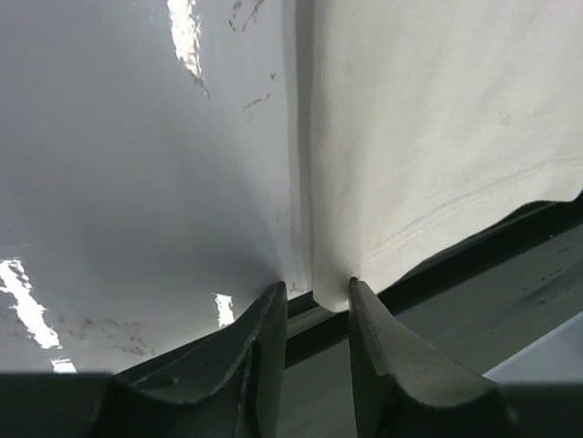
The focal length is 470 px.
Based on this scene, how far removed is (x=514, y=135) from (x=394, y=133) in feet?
0.187

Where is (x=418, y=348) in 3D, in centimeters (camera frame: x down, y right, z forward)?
(2.6, 2.5, 9.1)

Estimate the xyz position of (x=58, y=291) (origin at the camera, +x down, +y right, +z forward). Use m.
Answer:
(0.017, -0.054, 0.110)

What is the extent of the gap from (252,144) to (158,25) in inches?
1.35

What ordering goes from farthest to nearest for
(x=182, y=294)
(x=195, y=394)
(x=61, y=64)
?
(x=182, y=294) > (x=61, y=64) > (x=195, y=394)

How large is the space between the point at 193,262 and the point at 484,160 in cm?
10.1

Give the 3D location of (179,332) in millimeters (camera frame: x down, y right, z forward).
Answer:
(33, -33, 138)

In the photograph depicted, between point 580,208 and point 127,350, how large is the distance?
0.792ft

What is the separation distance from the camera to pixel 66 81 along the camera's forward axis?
8.6 cm

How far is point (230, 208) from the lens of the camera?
121 millimetres

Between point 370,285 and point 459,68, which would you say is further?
point 370,285

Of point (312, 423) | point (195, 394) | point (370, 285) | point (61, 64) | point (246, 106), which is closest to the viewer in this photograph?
point (195, 394)

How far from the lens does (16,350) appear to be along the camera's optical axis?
0.113 metres

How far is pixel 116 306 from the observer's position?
0.121 m

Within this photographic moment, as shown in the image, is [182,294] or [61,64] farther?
[182,294]

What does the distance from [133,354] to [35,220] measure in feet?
0.174

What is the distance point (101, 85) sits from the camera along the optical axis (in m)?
0.089

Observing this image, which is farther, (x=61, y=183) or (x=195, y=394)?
(x=61, y=183)

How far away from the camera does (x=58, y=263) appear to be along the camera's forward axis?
0.106 m

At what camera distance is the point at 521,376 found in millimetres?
366

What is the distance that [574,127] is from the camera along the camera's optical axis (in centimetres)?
16.7

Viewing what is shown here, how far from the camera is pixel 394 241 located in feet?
0.494

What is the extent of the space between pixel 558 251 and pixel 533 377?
0.194 metres
